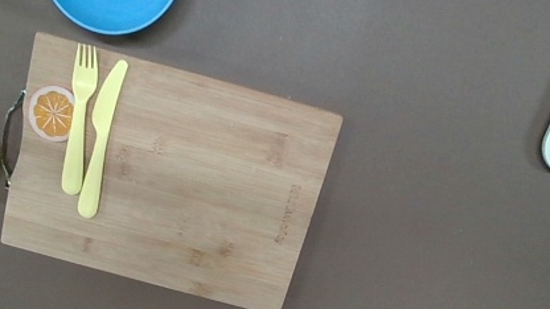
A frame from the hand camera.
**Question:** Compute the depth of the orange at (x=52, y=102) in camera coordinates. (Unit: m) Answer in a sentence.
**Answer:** The distance from the camera to the orange at (x=52, y=102) comes out to 0.535 metres.

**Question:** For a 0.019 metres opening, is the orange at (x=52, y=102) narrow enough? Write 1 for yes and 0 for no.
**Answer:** 0

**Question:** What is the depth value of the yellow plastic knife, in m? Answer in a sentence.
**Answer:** The yellow plastic knife lies at roughly 0.533 metres from the camera.

